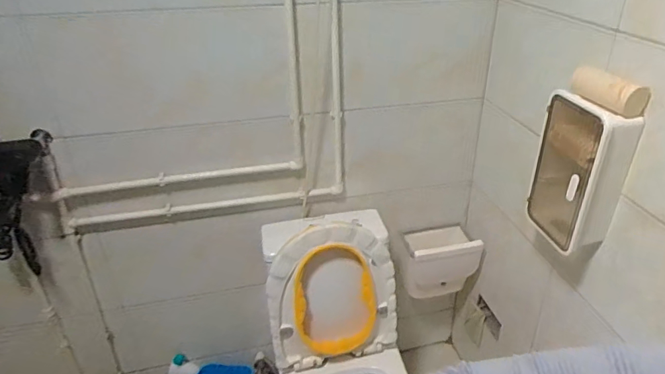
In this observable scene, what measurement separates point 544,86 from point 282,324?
93.8cm

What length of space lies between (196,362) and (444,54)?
1329 millimetres

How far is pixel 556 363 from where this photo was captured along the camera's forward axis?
0.308 meters

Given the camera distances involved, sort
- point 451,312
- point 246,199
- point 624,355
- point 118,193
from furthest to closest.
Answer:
point 451,312 → point 246,199 → point 118,193 → point 624,355

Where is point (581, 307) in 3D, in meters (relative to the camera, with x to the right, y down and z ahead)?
(0.617, 0.299, 1.103)

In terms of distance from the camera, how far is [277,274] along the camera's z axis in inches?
49.13

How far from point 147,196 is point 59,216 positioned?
8.63 inches

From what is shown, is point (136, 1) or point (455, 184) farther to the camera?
point (455, 184)

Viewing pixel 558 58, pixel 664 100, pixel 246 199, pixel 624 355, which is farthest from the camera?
pixel 246 199

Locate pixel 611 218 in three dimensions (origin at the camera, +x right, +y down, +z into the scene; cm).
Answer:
(59.9, 6.8, 95.0)

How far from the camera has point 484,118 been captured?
144.8cm

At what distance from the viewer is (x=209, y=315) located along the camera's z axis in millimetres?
1665

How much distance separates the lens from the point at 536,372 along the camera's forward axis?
313mm

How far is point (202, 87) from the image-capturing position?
137.8cm

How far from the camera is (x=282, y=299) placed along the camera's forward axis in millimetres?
1285

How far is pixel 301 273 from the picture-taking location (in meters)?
1.271

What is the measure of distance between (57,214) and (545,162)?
4.092 ft

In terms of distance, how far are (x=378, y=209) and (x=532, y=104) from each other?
0.586 metres

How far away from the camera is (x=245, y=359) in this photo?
1.690m

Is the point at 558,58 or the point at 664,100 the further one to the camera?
the point at 558,58

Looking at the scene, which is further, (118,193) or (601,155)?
(118,193)

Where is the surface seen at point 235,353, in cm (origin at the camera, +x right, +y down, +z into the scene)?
(-34.4, 60.2, 170.6)

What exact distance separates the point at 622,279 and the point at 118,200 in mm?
1265
